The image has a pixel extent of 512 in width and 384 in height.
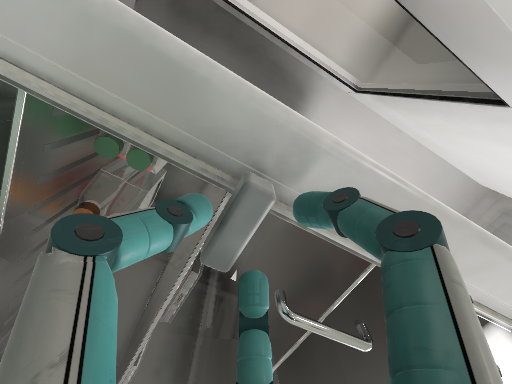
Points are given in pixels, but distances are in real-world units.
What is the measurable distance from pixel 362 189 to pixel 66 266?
155 mm

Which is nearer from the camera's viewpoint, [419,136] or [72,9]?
[72,9]

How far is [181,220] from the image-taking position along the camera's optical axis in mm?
101

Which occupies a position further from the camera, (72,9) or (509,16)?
(509,16)

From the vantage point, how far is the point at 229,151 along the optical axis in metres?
0.146

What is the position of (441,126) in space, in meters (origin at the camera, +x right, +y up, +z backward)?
(0.453, 0.160, -0.589)

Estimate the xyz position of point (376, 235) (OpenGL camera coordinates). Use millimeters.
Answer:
(39, -14, -79)

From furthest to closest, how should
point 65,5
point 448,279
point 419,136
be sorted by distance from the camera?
point 419,136 > point 65,5 > point 448,279

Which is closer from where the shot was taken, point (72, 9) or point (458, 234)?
point (72, 9)

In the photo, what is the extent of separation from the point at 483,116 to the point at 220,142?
0.485 m

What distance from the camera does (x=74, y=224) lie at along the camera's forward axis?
7.2 cm

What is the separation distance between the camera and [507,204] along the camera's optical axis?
1.143m

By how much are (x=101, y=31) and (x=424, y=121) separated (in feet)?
2.427

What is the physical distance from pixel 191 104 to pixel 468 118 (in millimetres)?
537

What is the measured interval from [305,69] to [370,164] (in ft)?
3.062

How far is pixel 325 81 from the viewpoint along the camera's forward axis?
38.40 inches

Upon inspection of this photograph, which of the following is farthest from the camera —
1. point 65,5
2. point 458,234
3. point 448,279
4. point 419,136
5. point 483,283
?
point 419,136

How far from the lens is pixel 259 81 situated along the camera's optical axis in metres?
0.968

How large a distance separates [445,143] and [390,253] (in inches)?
33.71

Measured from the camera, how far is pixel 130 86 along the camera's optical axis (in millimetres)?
130

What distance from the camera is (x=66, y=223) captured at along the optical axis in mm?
71

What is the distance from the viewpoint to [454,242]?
180 millimetres

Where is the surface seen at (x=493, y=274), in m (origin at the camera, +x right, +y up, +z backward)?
(0.191, -0.066, -0.194)
